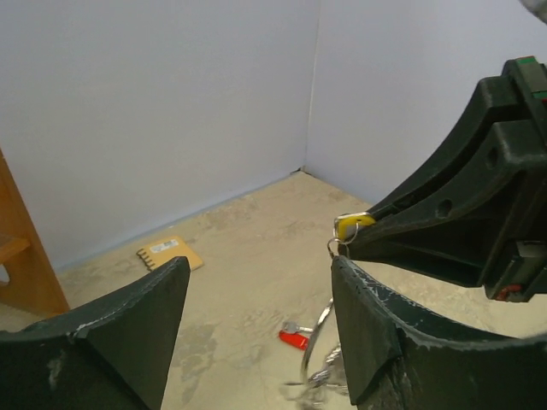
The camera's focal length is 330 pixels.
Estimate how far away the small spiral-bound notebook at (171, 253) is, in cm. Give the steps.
Physical size ≈ 10.5 cm
Edges: (137, 253), (195, 253)
Apparent size = 195 - 137 = 58 px
Depth = focal length · physical size / apparent size = 330 · 10.5 / 58 = 59.7 cm
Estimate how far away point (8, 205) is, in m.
0.37
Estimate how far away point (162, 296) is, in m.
0.11
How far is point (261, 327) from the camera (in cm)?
49.5
